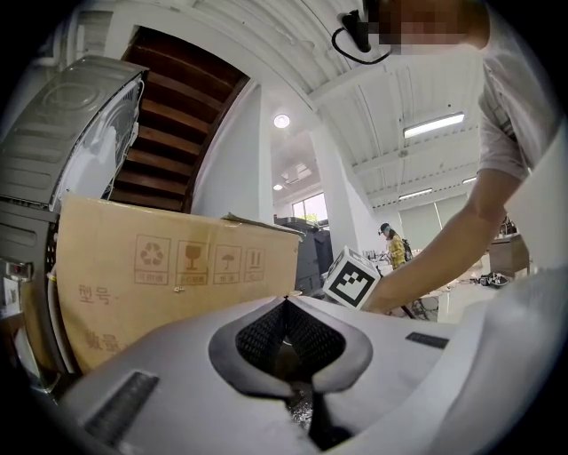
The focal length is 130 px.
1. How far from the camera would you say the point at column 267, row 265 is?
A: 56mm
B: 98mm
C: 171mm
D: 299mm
D
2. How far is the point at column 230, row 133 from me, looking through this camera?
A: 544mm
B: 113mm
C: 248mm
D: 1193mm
D
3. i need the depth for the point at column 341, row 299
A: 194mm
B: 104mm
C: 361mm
A
